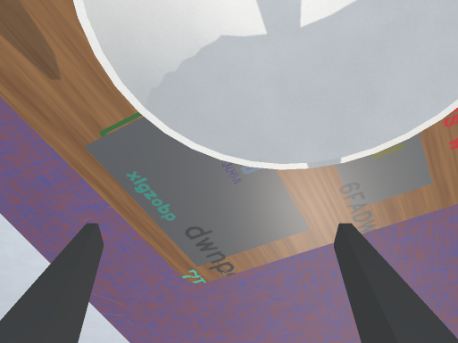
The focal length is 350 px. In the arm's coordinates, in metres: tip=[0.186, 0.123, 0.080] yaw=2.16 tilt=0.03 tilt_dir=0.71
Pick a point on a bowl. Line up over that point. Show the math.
Bowl: pixel (287, 28)
Where the gripper would land: (216, 158)
Gap right in the picture: about 0.030 m
Gap up in the picture: about 0.072 m
Picture right, in the arm's axes = (cos(yaw), sin(yaw)) = (cos(2.16), sin(2.16)) = (-0.556, 0.831)
Picture up, in the arm's axes = (-sin(yaw), cos(yaw)) = (-0.831, -0.556)
Move = gap right * picture right + gap up * picture up = 0.030 * (-0.556, 0.831) + 0.072 * (-0.831, -0.556) = (-0.077, -0.015) m
Goal = tip + move = (0.186, 0.123) + (-0.077, -0.015) = (0.109, 0.108) m
Distance to move = sqrt((-0.077)^2 + (-0.015)^2) = 0.078 m
Lined up to begin with (within 0.02 m)? 0.078 >= 0.02, so no
